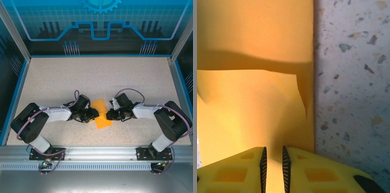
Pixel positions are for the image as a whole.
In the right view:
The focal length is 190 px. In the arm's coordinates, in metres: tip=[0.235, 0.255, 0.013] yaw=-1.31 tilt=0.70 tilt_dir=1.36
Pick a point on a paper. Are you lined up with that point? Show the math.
Paper: at (247, 18)
Where the gripper would land if lowered straight down: (280, 152)
Error right in the image ≈ -0.020 m
Error up in the image ≈ 0.069 m
Image right, in the arm's axes = (cos(yaw), sin(yaw)) = (cos(-1.31), sin(-1.31)) = (0.258, -0.966)
Image up, in the arm's axes = (-sin(yaw), cos(yaw)) = (0.966, 0.258)
Move = error right × image right + error up × image up = -0.020 × (0.258, -0.966) + 0.069 × (0.966, 0.258) = (0.061, 0.037) m
Goal = tip + move = (0.235, 0.255) + (0.061, 0.037) = (0.296, 0.292) m
Length of the move = √(0.061² + 0.037²) = 0.071 m
Lined up (within 0.02 m)? 0.071 ≥ 0.02, so no
